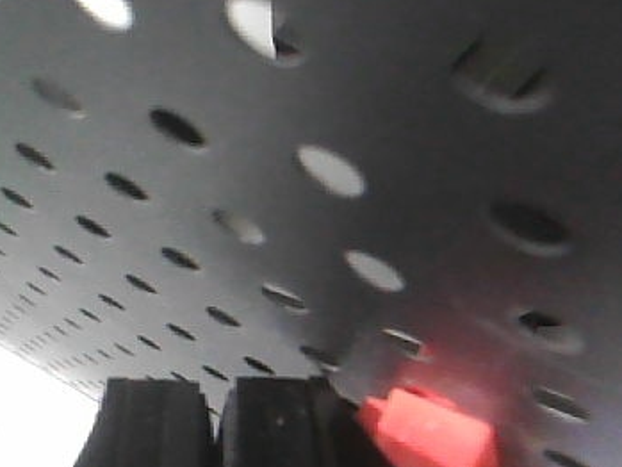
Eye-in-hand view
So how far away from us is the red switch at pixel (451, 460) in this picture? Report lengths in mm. 109 mm.
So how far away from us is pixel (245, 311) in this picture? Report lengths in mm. 126 mm.
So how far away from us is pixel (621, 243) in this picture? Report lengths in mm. 78 mm.
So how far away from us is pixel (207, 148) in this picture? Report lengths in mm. 97 mm.
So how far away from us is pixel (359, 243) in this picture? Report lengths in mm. 97 mm.
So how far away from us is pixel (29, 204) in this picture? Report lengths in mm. 142 mm.
